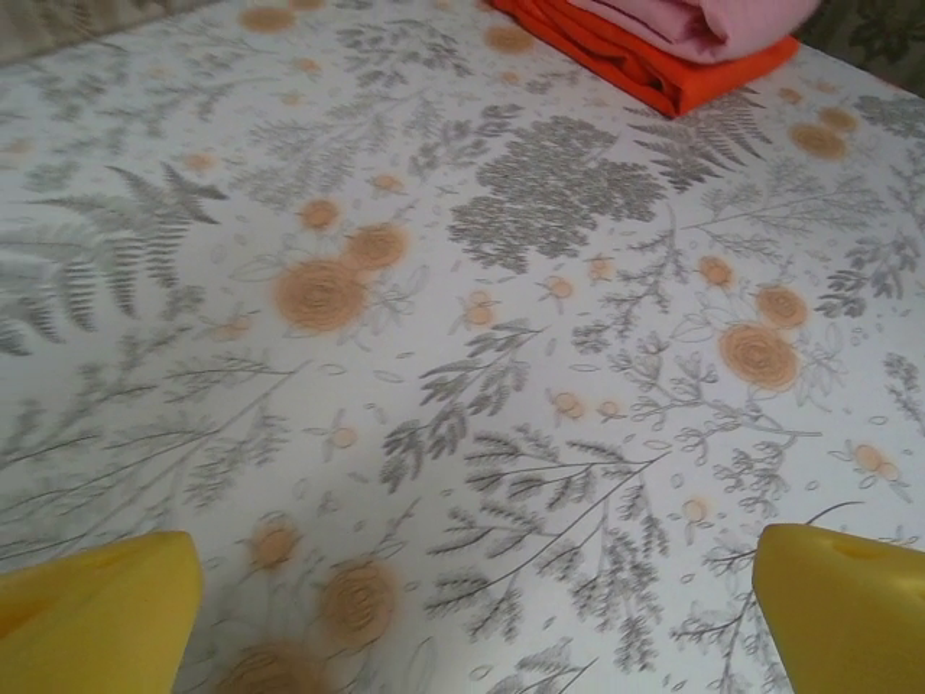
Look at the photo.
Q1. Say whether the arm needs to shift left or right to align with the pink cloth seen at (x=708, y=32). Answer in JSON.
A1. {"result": "right"}

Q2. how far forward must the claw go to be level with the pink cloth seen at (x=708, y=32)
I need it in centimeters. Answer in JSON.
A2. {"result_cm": 34.6}

